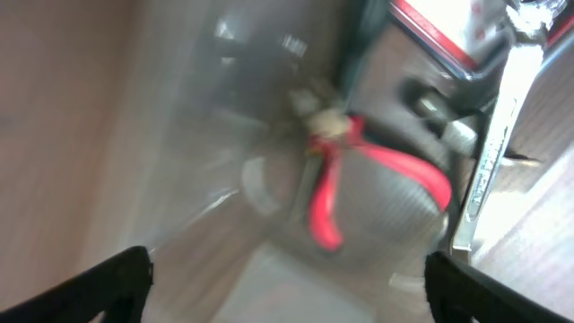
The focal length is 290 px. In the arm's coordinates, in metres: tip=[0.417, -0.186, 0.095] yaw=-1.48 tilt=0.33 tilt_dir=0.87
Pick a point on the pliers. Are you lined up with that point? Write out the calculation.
Pliers: pixel (415, 169)
Where the gripper would land: (319, 188)
Offset right in the picture ≈ 0.052 m
Offset up in the picture ≈ 0.016 m
Picture right, in the arm's axes = (cos(yaw), sin(yaw)) = (cos(-1.48), sin(-1.48)) = (0.091, -0.996)
Picture up, in the arm's axes = (-sin(yaw), cos(yaw)) = (0.996, 0.091)
Move = offset right × picture right + offset up × picture up = 0.052 × (0.091, -0.996) + 0.016 × (0.996, 0.091) = (0.021, -0.050) m
Target = tip + move = (0.417, -0.186) + (0.021, -0.050) = (0.438, -0.236) m
Distance to move = √(0.021² + (-0.050)²) = 0.054 m
Lined up (within 0.02 m)? 0.054 ≥ 0.02, so no
